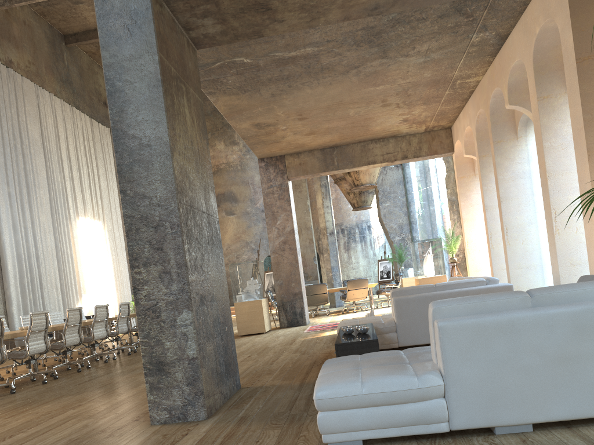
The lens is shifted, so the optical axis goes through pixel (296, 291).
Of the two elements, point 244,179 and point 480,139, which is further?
point 244,179

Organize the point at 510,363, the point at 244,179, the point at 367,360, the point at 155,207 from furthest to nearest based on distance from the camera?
1. the point at 244,179
2. the point at 155,207
3. the point at 367,360
4. the point at 510,363

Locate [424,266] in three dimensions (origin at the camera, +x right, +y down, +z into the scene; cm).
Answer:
(750, -145, 3004)

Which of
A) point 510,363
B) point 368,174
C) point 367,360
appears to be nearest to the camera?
point 510,363

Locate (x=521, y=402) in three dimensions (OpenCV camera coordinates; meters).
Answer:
(1.15, 0.57, 2.61)

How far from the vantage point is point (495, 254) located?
29.9ft

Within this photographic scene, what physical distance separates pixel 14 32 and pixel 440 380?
1906 cm

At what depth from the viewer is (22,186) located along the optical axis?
15463 mm

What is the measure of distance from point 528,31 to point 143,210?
524 centimetres

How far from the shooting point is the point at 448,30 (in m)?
6.43

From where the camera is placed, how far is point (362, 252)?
80.8ft

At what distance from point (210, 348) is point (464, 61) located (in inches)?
236

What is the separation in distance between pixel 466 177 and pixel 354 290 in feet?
13.3

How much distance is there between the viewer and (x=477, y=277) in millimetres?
6465

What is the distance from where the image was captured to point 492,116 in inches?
320

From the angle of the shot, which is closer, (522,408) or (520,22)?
(522,408)

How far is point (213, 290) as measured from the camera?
438cm

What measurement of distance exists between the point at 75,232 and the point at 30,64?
5.72 meters

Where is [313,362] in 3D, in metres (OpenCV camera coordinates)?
(0.19, 0.82, 5.89)

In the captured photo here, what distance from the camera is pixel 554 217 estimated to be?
20.2ft

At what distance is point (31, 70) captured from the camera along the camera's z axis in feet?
55.9

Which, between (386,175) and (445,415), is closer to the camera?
(445,415)

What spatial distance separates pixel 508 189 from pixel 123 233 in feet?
59.2
